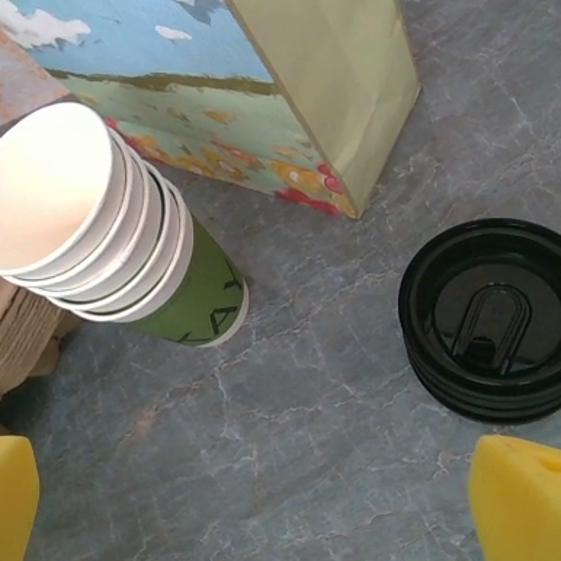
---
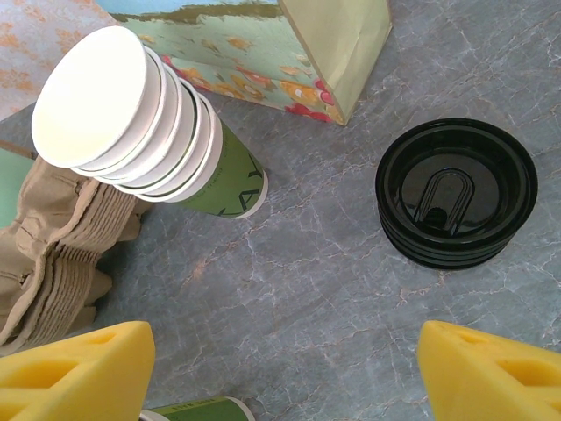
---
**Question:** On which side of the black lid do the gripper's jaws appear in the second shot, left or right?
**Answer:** left

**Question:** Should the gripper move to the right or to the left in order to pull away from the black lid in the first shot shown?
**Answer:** left

